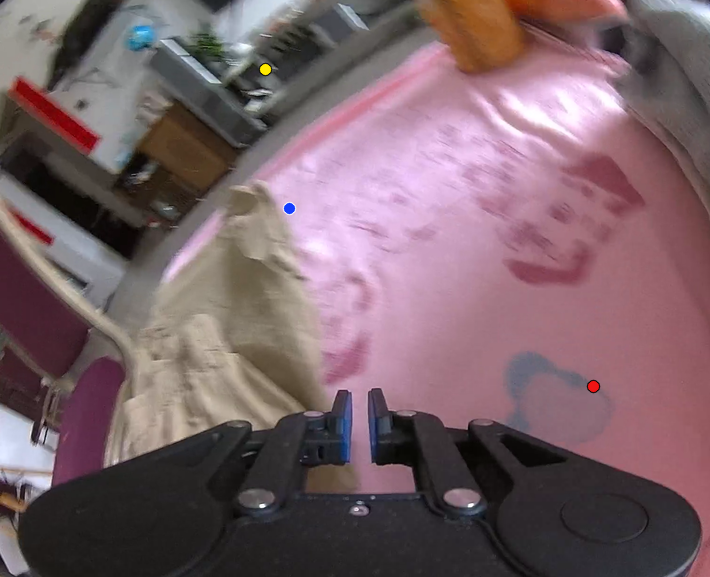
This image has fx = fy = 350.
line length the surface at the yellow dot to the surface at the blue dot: 76.6 inches
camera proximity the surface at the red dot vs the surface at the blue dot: the surface at the red dot
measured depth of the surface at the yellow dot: 70.5 inches
